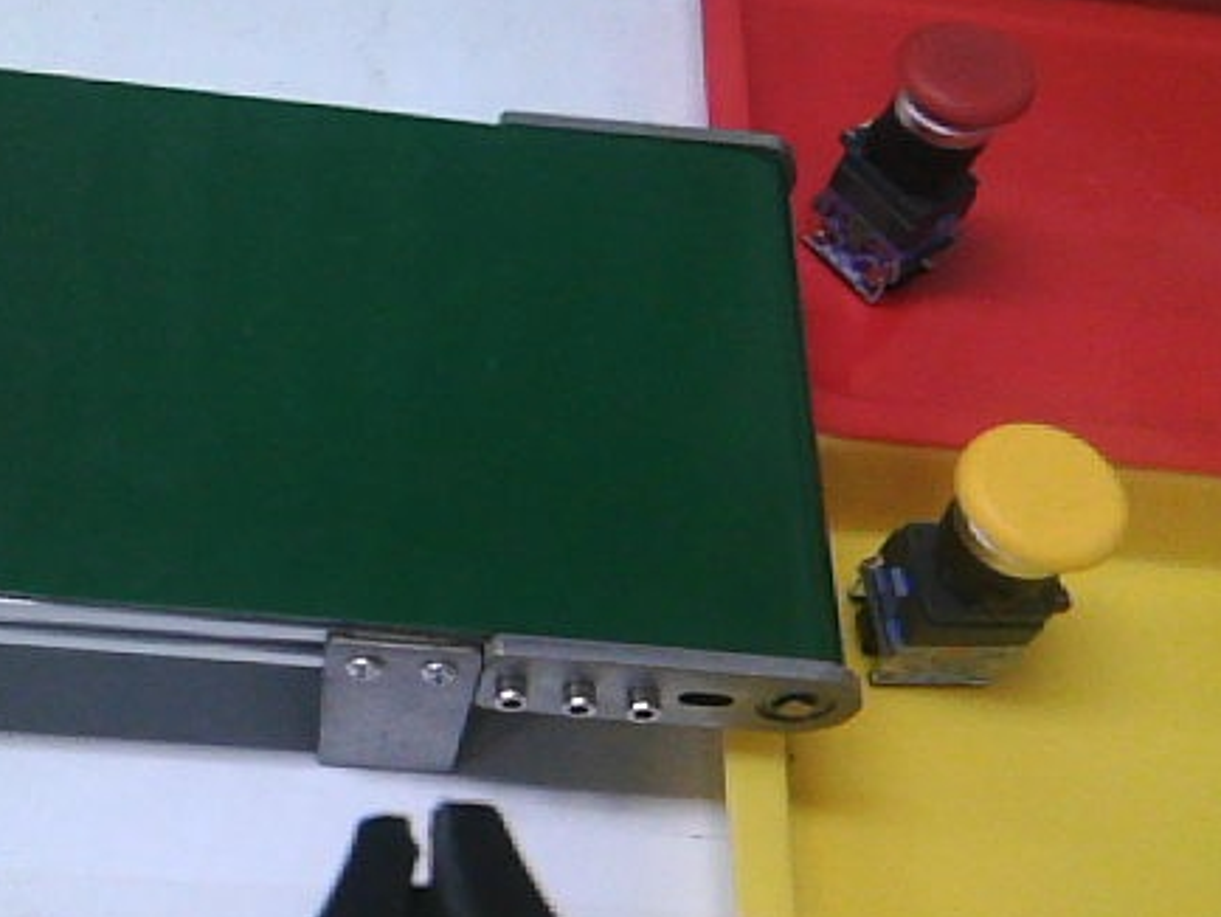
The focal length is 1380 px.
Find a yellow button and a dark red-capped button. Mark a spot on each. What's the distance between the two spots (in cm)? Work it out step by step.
Yellow button: at (1039, 496), depth ≈ 30.6 cm
Dark red-capped button: at (972, 74), depth ≈ 37.3 cm
Gap across the image ≈ 11.5 cm
Depth gap = 37.3 - 30.6 = 6.7 cm
Straight-line distance = √(gap across the image² + depth gap²) = √(11.5² + 6.7²) = 13.3 cm
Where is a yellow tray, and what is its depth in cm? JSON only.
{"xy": [1039, 898], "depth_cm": 33.8}
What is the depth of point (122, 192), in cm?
33.3
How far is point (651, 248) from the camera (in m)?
0.34
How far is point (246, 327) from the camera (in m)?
0.32
